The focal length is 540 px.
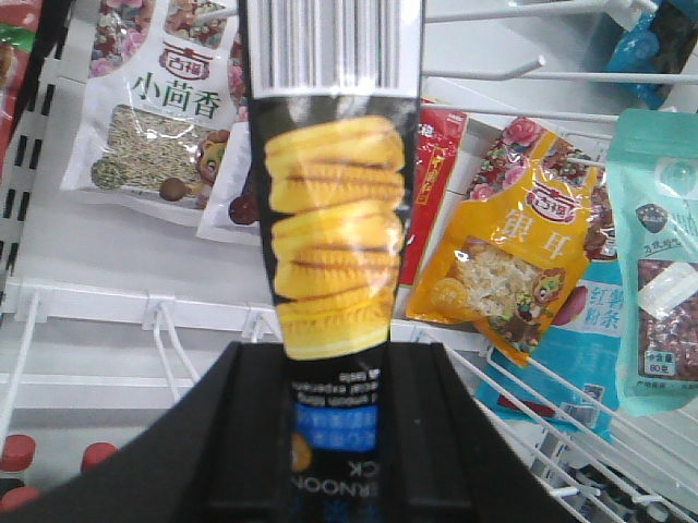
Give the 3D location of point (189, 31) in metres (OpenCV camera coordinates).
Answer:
(-0.116, -0.166, 0.430)

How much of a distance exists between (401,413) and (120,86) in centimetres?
40.4

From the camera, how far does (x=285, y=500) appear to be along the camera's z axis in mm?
80

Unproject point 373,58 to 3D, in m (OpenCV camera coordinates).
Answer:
(0.006, -0.028, 0.084)

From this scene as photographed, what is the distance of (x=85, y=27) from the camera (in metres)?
0.436

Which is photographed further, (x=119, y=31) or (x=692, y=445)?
(x=692, y=445)

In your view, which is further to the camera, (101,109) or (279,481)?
(101,109)

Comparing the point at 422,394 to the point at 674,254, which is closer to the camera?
the point at 422,394

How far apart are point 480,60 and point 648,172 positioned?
0.329 metres

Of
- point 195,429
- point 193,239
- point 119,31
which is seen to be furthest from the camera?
point 193,239

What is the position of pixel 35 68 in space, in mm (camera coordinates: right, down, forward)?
(-209, -120, 378)

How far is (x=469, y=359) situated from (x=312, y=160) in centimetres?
74.9

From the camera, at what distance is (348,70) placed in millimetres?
83

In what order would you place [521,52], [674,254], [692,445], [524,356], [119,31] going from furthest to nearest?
[692,445]
[524,356]
[521,52]
[119,31]
[674,254]

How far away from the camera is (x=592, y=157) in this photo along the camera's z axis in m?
0.724

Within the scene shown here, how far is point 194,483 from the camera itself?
0.070 meters

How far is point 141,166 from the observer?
438 mm

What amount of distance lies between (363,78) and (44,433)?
586 millimetres

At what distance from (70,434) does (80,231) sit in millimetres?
218

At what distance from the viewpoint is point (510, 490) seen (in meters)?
0.072

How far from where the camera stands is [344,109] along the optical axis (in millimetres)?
84

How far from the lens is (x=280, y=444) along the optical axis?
0.283 ft

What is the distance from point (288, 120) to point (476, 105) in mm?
572
